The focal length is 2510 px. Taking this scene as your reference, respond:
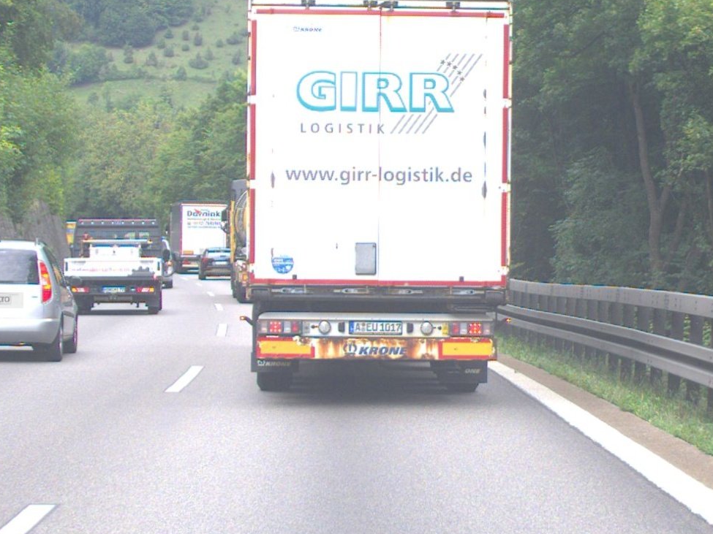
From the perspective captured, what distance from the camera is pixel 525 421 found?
22.3 meters

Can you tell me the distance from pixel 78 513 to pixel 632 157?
53.1m

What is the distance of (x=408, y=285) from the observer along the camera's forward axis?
77.2ft

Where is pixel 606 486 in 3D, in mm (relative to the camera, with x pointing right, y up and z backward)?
(1621, -1416, -16175)

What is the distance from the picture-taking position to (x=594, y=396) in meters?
26.3

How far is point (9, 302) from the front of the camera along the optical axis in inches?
1252

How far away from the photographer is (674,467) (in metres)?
17.5

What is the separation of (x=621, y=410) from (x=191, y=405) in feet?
13.4

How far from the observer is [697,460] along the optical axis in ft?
59.3

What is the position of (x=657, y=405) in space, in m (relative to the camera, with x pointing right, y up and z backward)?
(2.86, -1.32, -23.80)

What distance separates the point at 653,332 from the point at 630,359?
15.8 feet

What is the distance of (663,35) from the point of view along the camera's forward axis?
53.2 meters

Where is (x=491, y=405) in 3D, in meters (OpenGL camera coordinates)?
(1.31, -1.33, -24.25)

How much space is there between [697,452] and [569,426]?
114 inches

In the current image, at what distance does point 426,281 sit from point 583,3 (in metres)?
32.1

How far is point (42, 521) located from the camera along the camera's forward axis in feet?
45.1

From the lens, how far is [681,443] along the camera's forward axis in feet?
64.4
